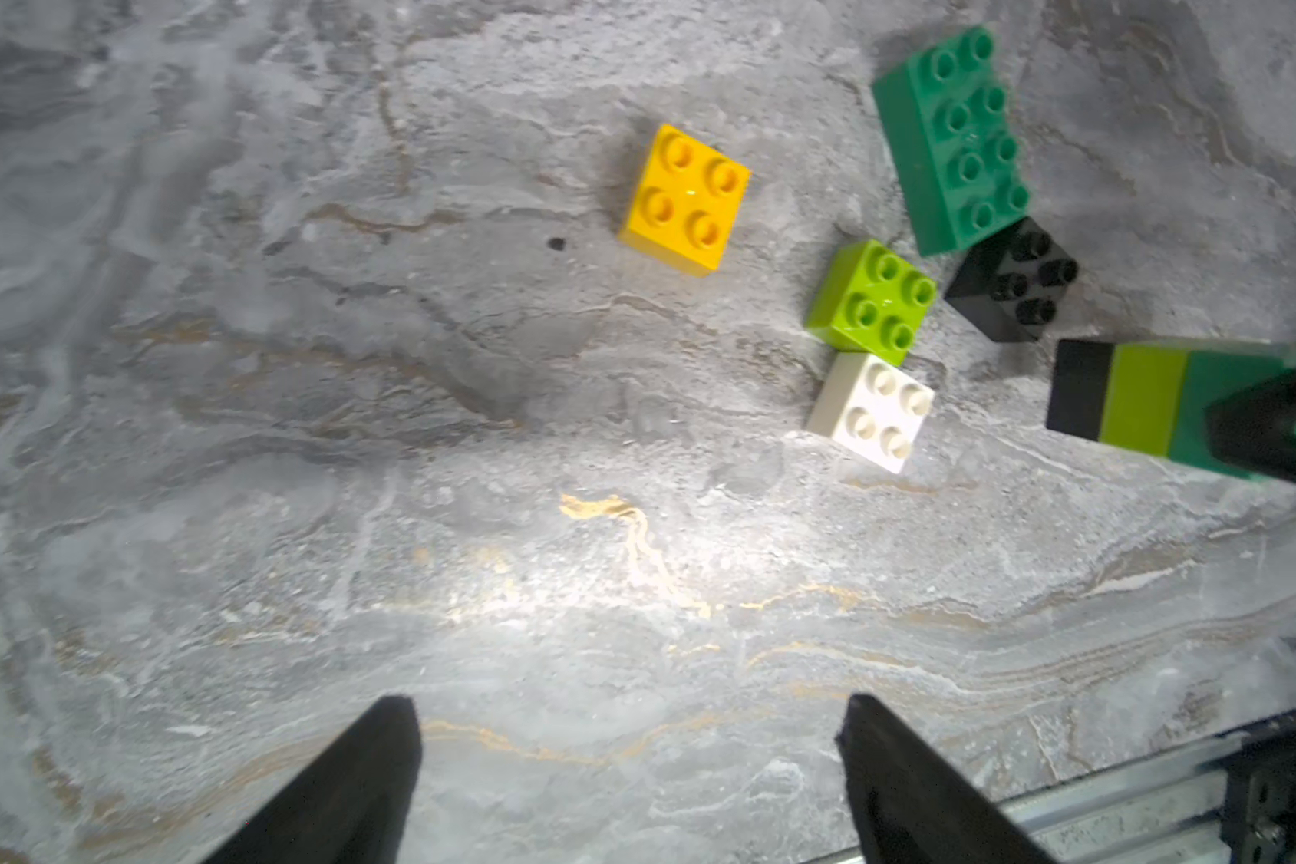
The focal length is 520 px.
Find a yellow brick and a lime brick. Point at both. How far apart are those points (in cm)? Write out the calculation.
Yellow brick: pixel (690, 189), depth ≈ 16.0 cm
Lime brick: pixel (874, 298), depth ≈ 17.9 cm
Difference in the image plane ≈ 7.1 cm
Depth difference = 17.9 − 16.0 = 1.9 cm
Straight-line distance = √(difference in the image plane² + depth difference²) = √(7.1² + 1.9²) = 7.3 cm
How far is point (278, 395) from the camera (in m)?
0.161
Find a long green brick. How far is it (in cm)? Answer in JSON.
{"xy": [941, 100], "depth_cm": 17.5}
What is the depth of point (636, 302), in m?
0.182
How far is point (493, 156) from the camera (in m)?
0.165
